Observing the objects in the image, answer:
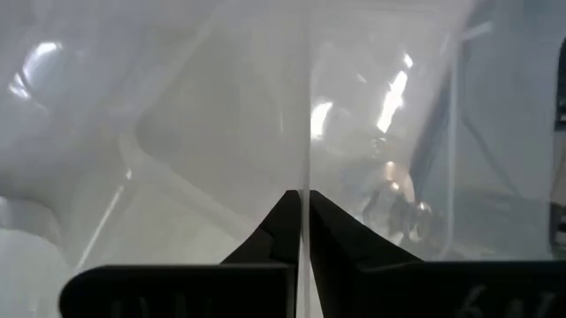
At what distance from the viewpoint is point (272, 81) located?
0.291 meters

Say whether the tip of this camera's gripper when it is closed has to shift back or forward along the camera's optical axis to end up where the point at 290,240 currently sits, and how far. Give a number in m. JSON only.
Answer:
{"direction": "back", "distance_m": 0.040}

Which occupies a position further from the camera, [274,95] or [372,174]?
[372,174]

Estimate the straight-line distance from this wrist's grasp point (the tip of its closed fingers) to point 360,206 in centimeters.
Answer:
25.4

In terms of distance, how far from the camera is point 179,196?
0.829ft

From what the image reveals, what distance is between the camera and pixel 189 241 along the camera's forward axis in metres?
0.263

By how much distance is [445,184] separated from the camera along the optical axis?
0.385 metres

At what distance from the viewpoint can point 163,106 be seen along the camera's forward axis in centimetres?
23.5

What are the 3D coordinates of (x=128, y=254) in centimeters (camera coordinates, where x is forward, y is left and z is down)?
(23.5, 12.6, 8.0)

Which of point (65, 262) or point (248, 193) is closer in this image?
point (65, 262)

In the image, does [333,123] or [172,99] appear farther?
[333,123]

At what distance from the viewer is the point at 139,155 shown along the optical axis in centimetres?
23.0

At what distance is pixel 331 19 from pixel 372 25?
0.186 ft

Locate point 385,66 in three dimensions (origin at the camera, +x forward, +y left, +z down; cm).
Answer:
(34.8, -12.5, -11.0)

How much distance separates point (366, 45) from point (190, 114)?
22.1cm

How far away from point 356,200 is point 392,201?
0.160 feet

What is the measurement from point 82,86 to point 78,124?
2.8 centimetres

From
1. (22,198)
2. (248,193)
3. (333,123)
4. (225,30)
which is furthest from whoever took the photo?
(333,123)

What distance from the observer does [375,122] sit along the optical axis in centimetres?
35.0

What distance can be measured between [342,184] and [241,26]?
20.1 cm

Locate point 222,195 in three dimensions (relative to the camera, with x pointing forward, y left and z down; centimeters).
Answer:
(27.6, 5.7, 3.7)

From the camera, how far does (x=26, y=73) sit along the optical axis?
18.6cm

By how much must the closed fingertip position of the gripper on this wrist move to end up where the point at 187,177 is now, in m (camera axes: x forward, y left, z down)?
(0.145, 0.094, -0.001)

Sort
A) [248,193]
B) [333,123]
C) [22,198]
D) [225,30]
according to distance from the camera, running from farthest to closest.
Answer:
[333,123] → [248,193] → [225,30] → [22,198]

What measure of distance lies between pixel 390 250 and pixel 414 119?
0.338 metres

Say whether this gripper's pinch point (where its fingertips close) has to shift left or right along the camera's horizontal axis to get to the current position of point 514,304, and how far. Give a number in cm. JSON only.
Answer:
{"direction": "right", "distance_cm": 1.9}

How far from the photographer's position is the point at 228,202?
11.03 inches
